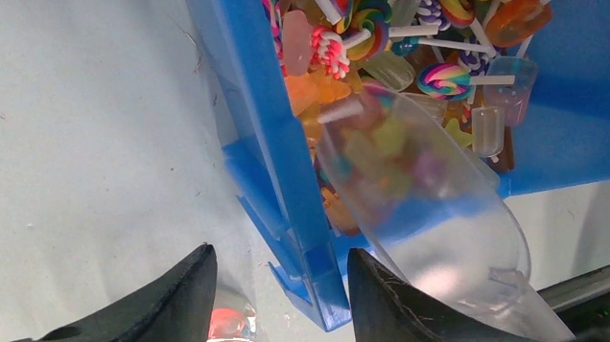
Question: fingertips to the blue bin at 598,50 under 7.9 centimetres?
Answer: No.

